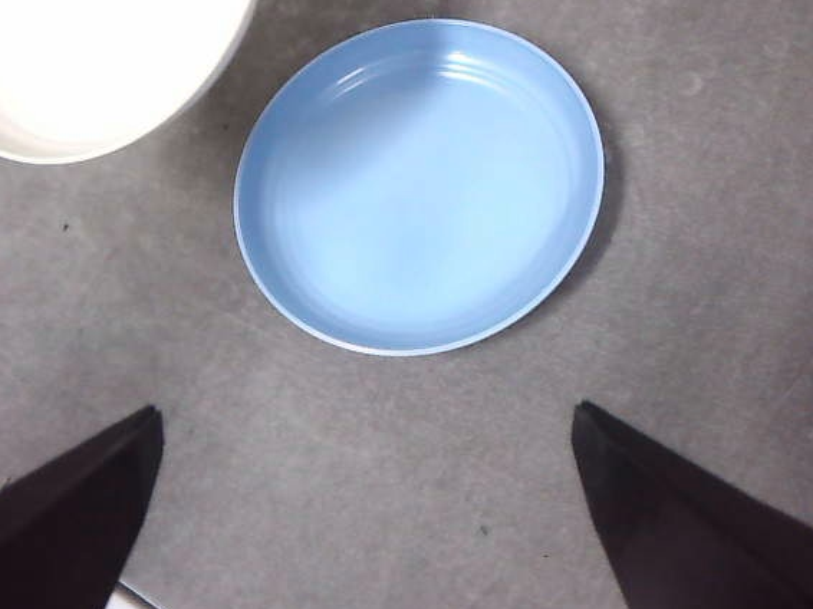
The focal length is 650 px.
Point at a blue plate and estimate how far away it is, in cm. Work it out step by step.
Location: (418, 184)
Endpoints: (236, 187), (601, 187)
Apparent size = 601 - 236 = 365 px
Physical size ≈ 19.6 cm
Depth = focal length × physical size / apparent size = 650 × 19.6 / 365 = 34.9 cm
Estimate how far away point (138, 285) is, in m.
0.39
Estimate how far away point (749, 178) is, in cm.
32.9
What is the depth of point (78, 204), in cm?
42.2
